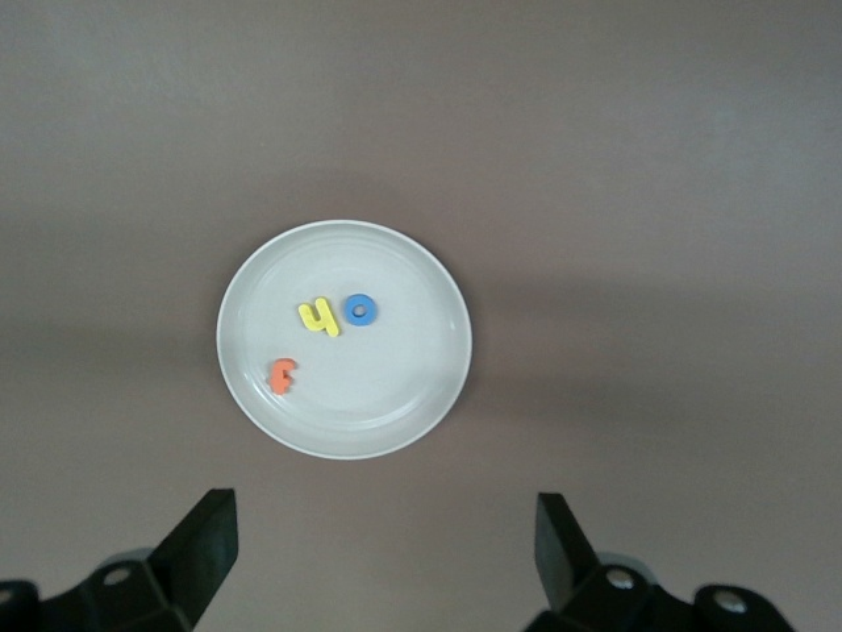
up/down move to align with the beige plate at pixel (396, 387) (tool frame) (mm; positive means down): 30
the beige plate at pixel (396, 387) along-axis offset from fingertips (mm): 266
